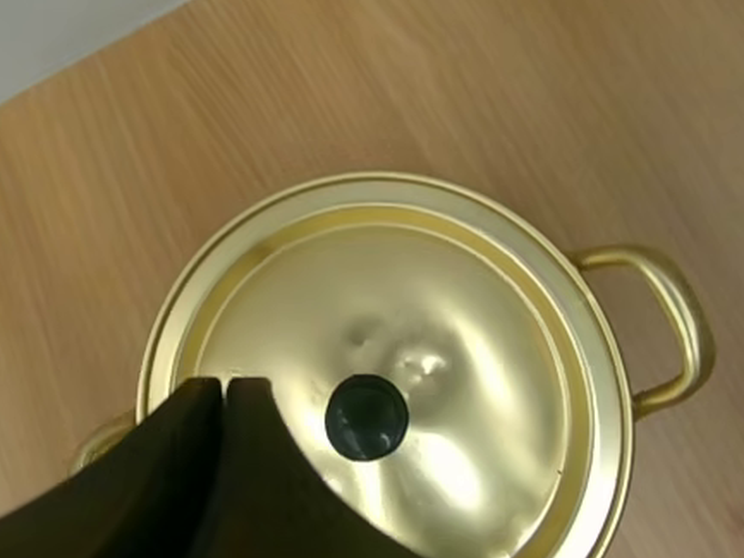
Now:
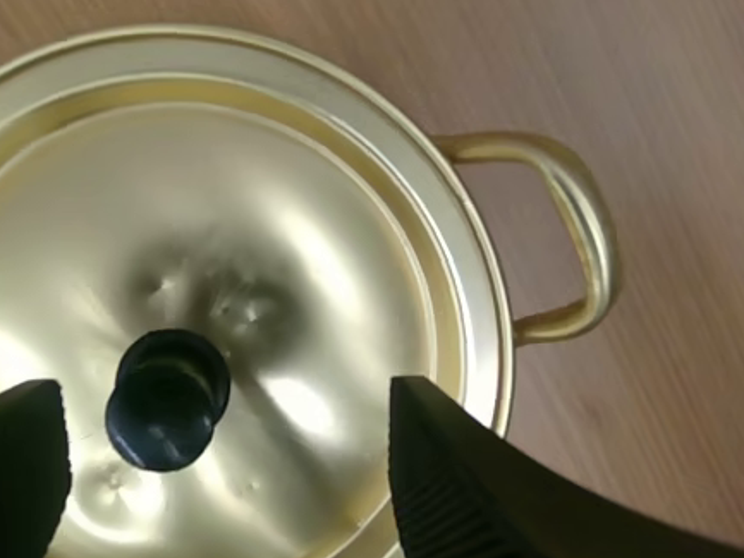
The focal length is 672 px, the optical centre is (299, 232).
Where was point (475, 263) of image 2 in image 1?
[596, 342]
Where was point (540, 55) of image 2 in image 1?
[667, 202]
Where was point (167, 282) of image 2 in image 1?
[367, 341]
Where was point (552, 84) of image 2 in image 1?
[679, 225]
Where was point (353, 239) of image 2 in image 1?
[501, 322]
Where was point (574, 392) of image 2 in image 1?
[720, 500]
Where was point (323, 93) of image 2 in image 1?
[481, 216]
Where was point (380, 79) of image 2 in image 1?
[530, 219]
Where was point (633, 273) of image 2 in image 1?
out of view
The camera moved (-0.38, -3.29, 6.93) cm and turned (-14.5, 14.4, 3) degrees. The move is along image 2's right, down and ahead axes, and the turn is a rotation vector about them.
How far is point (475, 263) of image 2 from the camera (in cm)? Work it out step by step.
Match in image 1: (596, 342)
Lens distortion: small
Corrected for the turn = (596, 342) rotated by (14.5, -14.4, -3) degrees = (409, 158)
Disparity in y = 158 - 263 = -105 px
Pixels from centre = 158 - 232 = -74 px
Depth = (focal length * move down - pixels from centre * move ahead) / disparity = (672 * (-3.29) - (-74) * 6.93) / (-105) = (-2210.88 - (-512.82)) / (-105) = -1698.06 / (-105) = 16.2 cm
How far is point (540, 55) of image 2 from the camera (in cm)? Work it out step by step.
Match in image 1: (667, 202)
Lens distortion: small
Corrected for the turn = (667, 202) rotated by (14.5, -14.4, -3) degrees = (475, 22)
Disparity in x = 475 - 540 = -65 px
Pixels from centre = 475 - 299 = 176 px
Depth = (focal length * move right - pixels from centre * move ahead) / disparity = (672 * (-0.38) - 176 * 6.93) / (-65) = (-255.36 - 1219.68) / (-65) = -1475.04 / (-65) = 22.7 cm
